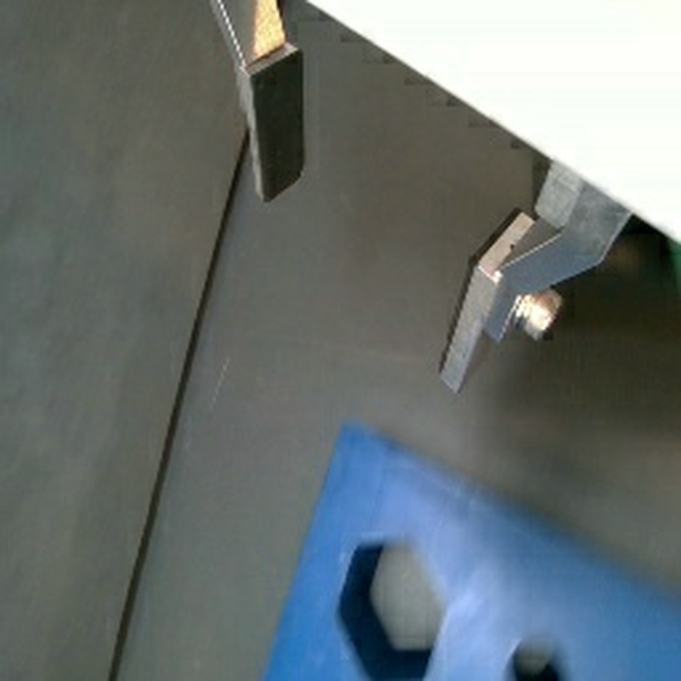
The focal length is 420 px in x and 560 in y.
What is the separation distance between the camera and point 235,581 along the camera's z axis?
0.248 m

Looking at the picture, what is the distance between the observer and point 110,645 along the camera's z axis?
0.260 meters

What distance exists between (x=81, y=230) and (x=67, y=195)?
0.058 ft

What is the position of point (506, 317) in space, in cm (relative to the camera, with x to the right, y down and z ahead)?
(4.5, -0.5, 10.7)

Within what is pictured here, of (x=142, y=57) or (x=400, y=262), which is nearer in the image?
(x=400, y=262)

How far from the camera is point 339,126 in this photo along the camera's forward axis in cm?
29.1

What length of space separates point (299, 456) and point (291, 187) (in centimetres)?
14.1

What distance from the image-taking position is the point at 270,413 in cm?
26.3

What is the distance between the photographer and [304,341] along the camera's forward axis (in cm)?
26.5

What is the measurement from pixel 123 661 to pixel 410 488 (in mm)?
218

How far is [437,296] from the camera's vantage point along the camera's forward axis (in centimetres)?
23.9

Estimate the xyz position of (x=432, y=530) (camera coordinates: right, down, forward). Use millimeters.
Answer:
(40, 57, 167)

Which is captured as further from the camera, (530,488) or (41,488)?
(41,488)

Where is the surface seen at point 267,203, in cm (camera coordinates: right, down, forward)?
(-4.7, -7.6, 30.1)

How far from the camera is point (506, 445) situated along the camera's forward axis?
210mm

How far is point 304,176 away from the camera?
0.293 meters

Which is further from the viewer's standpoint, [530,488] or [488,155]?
[488,155]

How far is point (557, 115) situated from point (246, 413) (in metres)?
0.232

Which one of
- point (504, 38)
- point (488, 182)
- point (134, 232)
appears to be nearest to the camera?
point (504, 38)

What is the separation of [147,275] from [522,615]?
257 millimetres

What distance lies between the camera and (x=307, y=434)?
0.824ft

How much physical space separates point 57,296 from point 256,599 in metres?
0.184

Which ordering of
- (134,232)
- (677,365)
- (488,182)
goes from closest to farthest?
(677,365), (488,182), (134,232)
